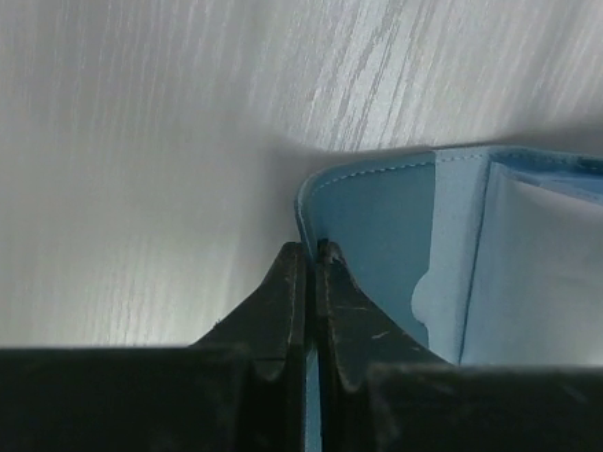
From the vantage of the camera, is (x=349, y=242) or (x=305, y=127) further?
(x=349, y=242)

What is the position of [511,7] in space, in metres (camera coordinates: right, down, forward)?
(0.054, -0.056, 0.133)

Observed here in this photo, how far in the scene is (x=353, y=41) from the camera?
0.425 ft

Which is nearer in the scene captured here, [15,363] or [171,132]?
[15,363]

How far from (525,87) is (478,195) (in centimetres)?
3.6

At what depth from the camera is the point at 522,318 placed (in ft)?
0.550

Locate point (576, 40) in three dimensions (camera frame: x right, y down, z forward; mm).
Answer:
(75, -51, 141)

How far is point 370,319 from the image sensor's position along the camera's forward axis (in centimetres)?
9.2

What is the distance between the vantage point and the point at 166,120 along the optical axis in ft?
0.430

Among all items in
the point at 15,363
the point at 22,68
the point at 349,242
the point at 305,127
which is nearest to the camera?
the point at 15,363

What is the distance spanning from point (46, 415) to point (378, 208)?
0.432 ft

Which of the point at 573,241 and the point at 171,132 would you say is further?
the point at 573,241

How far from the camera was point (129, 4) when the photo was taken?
11.5cm

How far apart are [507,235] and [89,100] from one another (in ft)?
0.406

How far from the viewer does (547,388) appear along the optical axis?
0.033 m

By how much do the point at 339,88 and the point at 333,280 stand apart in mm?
52

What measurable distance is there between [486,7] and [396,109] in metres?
0.034

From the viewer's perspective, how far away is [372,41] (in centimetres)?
13.0

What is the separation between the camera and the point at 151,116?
5.10 inches

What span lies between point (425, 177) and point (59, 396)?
13.5cm

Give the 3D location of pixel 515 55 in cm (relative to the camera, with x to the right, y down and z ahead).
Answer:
(5.8, -4.6, 14.0)

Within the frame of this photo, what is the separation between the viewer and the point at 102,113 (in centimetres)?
12.7

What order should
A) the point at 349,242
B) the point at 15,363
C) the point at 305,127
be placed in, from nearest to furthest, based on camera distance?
1. the point at 15,363
2. the point at 305,127
3. the point at 349,242
